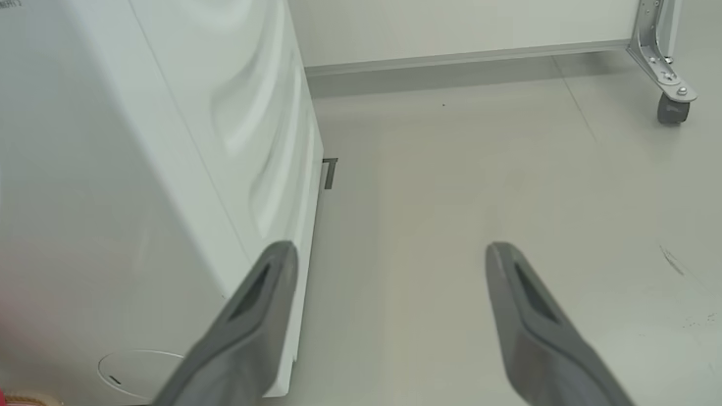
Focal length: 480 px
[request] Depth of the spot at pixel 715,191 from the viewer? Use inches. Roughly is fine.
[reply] 26 inches
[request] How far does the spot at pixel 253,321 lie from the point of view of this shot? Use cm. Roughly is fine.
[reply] 8 centimeters
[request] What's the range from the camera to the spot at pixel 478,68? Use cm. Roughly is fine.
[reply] 105 centimeters
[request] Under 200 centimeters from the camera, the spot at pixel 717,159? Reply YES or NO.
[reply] YES
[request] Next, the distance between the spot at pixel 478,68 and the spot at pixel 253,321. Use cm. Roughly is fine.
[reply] 104 centimeters
